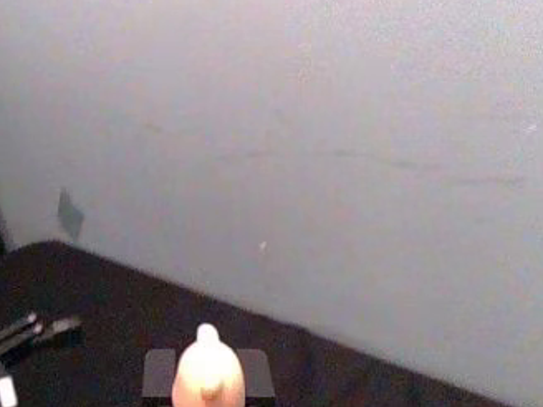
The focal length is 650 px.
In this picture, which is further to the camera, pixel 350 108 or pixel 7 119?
pixel 7 119

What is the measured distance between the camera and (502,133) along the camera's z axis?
0.420 meters

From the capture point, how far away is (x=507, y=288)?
0.467 m

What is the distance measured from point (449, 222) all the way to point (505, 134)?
0.079 m

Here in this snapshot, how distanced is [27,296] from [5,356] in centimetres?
36.8

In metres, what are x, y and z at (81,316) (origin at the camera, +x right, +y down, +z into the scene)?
(-0.202, 0.121, 0.683)

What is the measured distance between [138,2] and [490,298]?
1.239ft

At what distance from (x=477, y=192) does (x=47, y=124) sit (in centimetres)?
52.5

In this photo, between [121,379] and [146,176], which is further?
[146,176]

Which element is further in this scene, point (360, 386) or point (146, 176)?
point (146, 176)

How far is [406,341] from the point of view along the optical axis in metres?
0.545

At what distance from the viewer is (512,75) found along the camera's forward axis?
0.400 m

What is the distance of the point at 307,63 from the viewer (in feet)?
1.600

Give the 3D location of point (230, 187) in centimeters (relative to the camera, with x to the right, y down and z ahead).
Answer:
(-3.8, -1.5, 60.1)

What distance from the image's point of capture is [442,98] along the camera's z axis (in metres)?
0.434

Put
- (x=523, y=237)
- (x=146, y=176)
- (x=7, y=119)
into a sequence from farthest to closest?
(x=7, y=119)
(x=146, y=176)
(x=523, y=237)

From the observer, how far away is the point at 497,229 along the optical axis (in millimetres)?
451

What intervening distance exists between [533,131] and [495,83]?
36 mm

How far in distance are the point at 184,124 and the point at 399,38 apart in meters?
0.240

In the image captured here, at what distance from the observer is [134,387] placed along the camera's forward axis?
1.862 feet

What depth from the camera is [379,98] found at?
462 millimetres

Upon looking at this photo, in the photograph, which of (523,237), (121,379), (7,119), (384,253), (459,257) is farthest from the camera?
(7,119)

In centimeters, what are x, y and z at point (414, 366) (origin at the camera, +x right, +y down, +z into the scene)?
(11.2, 12.9, 55.1)
